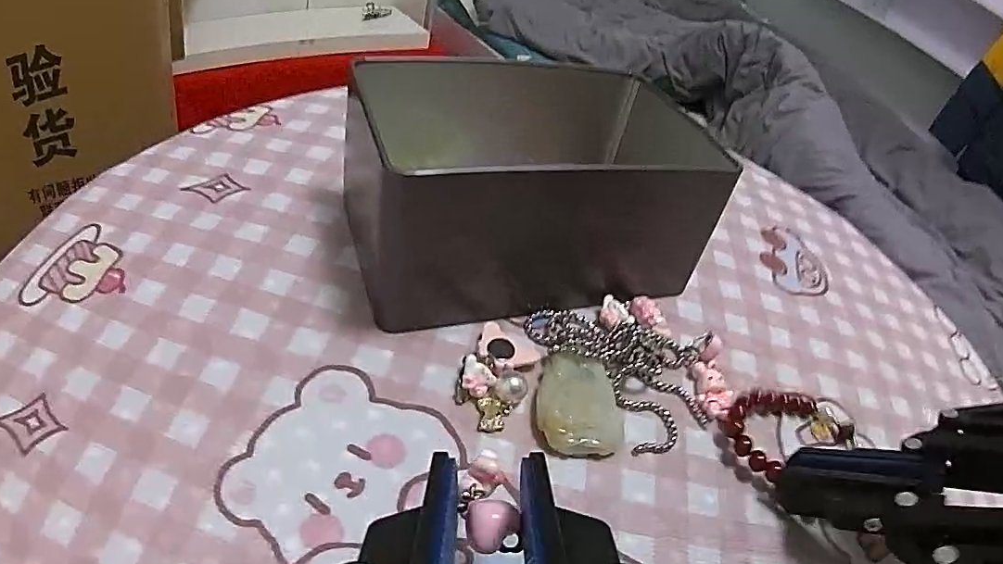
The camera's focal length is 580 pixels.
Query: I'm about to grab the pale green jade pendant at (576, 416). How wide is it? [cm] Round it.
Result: Approx. 3 centimeters.
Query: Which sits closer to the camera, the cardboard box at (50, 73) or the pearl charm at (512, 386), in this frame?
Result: The pearl charm.
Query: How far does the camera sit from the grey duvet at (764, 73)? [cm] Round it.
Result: Approx. 98 centimeters.
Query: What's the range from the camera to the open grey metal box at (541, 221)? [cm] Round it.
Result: Approx. 19 centimeters.
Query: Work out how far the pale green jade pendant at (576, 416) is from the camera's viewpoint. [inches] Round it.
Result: Approx. 7 inches.
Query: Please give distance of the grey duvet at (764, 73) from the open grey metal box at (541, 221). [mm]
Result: Approx. 1067 millimeters.
